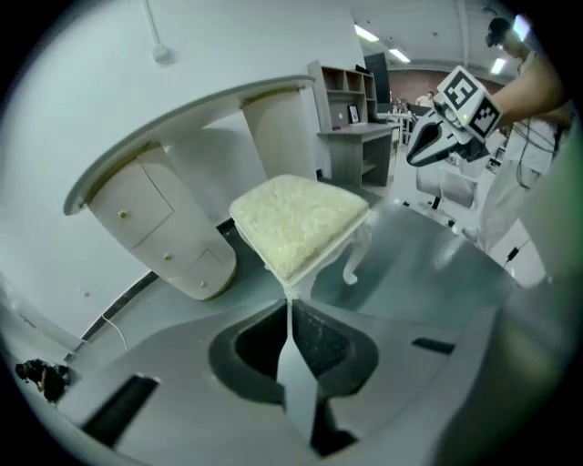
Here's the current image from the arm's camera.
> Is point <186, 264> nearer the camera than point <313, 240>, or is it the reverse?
Point <313, 240> is nearer.
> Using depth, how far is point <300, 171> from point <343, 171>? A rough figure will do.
Estimated: 73 centimetres.
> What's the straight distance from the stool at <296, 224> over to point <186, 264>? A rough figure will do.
It comes to 50 centimetres.
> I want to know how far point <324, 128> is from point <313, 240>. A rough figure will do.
My estimate is 126 centimetres.
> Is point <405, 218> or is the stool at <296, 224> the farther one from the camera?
Point <405, 218>.
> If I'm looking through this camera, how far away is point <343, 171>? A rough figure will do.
Roughly 117 centimetres.
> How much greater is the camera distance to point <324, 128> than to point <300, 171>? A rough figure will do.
Something like 40 centimetres.
